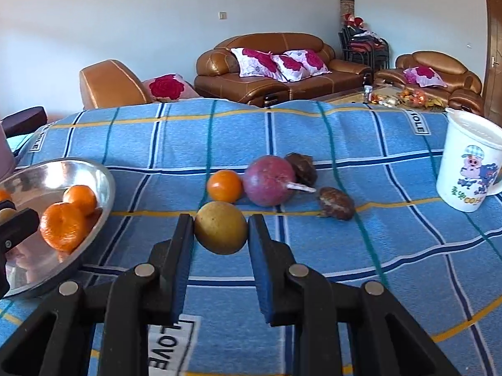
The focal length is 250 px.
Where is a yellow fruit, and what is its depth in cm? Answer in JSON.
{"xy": [221, 226], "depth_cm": 11.5}
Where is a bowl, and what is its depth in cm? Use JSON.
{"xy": [34, 266], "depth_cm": 18.8}
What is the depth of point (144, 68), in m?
2.38
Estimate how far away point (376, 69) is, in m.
3.09
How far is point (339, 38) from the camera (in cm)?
359.4
